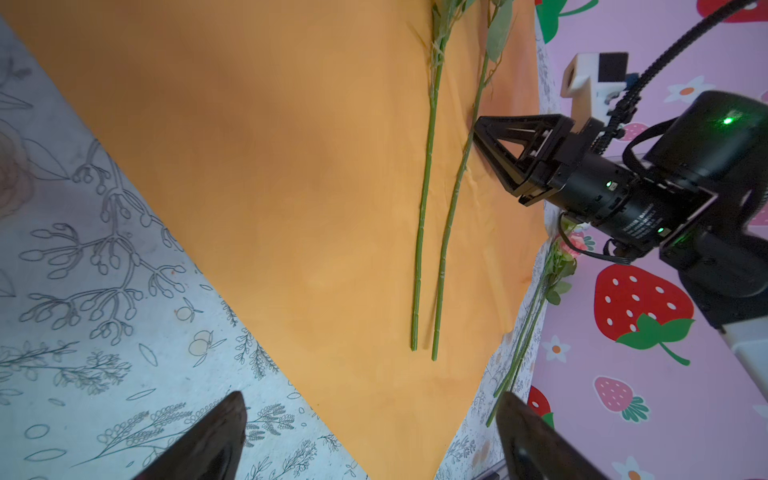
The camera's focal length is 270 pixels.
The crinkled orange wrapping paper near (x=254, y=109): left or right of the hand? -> Left
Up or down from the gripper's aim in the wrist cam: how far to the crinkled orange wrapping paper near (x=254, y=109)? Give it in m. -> Up 0.087 meters
